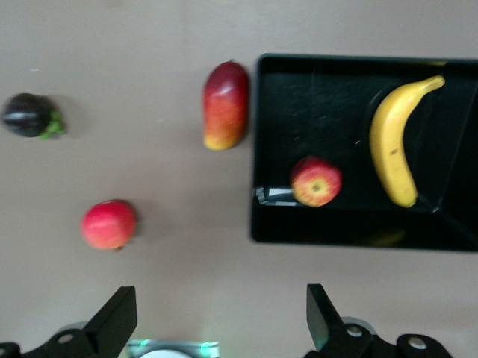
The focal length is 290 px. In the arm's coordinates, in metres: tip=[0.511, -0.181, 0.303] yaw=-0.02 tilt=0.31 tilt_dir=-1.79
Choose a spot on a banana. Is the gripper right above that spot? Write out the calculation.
Banana: pixel (396, 108)
Where the gripper would land: (246, 145)
Offset right in the image ~ 0.203 m
Offset up in the image ~ 0.060 m
Image right, in the arm's axes = (cos(yaw), sin(yaw)) = (cos(-0.02), sin(-0.02)) = (1.000, -0.020)
Image up, in the arm's axes = (-sin(yaw), cos(yaw)) = (0.020, 1.000)
Move = offset right * image right + offset up * image up = 0.203 * (1.000, -0.020) + 0.060 * (0.020, 1.000) = (0.204, 0.056) m
New position = tip + move = (0.511, -0.181) + (0.204, 0.056) = (0.715, -0.125) m
Distance to move = sqrt(0.204**2 + 0.056**2) = 0.212 m
Lined up (within 0.02 m)? 0.212 >= 0.02, so no
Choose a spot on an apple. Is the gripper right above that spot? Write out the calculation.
Apple: pixel (316, 179)
Where the gripper would land: (246, 145)
Offset right in the image ~ 0.098 m
Offset up in the image ~ -0.030 m
Image right, in the arm's axes = (cos(yaw), sin(yaw)) = (cos(-0.02), sin(-0.02)) = (1.000, -0.020)
Image up, in the arm's axes = (-sin(yaw), cos(yaw)) = (0.020, 1.000)
Move = offset right * image right + offset up * image up = 0.098 * (1.000, -0.020) + (-0.030) * (0.020, 1.000) = (0.097, -0.032) m
New position = tip + move = (0.511, -0.181) + (0.097, -0.032) = (0.608, -0.213) m
Distance to move = sqrt(0.097**2 + (-0.032)**2) = 0.102 m
Lined up (within 0.02 m)? 0.102 >= 0.02, so no
